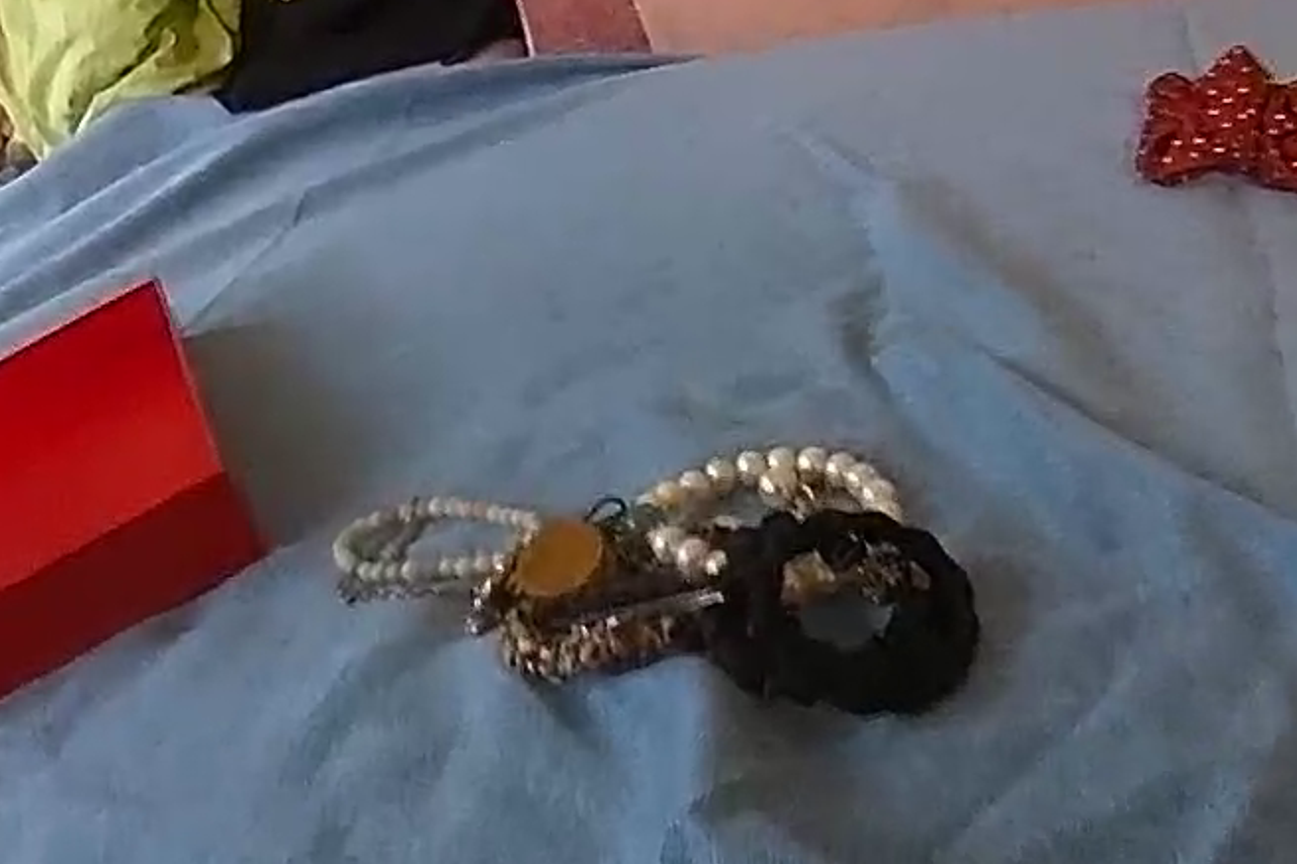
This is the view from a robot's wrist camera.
The black scrunchie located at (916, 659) sits toward which compass direction, west or east, if this photo was taken with the camera level and looking north?
[1] east
[2] west
Answer:
[1]
A puck slides from the red tray located at (38, 509) horizontally toward the right border of the image. Will it go over the image's central vertical line?
[1] yes
[2] no
Answer:
[1]
Which way should the camera pan to bring the black scrunchie to the centre of the view, left or right?
[1] left
[2] right
Answer:
[2]
